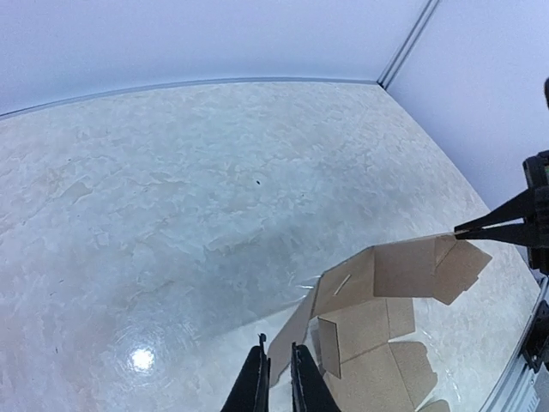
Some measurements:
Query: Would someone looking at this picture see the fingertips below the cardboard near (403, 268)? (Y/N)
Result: Y
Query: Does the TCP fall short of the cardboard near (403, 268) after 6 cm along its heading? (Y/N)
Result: Y
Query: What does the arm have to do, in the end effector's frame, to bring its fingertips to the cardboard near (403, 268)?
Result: 9.7 cm right, 5.0 cm down, 11.0 cm forward
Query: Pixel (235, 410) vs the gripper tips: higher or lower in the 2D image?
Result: lower
